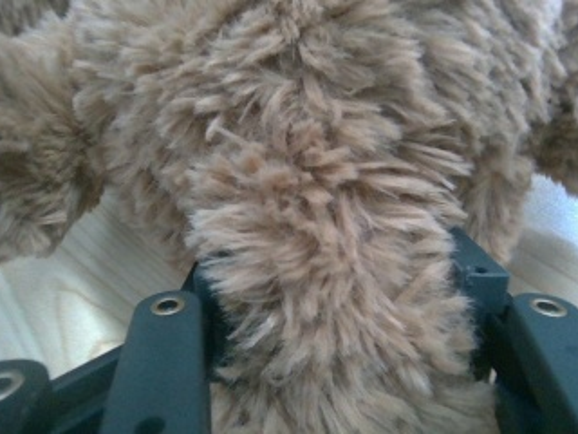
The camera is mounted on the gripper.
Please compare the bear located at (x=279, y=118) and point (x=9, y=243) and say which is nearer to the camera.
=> the bear located at (x=279, y=118)
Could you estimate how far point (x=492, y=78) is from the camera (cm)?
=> 7.8 centimetres
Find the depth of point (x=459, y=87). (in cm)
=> 7.5 centimetres
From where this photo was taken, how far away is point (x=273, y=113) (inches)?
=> 2.9 inches
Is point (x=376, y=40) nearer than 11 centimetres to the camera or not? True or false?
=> true
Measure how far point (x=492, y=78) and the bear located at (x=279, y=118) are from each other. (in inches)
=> 1.8 inches
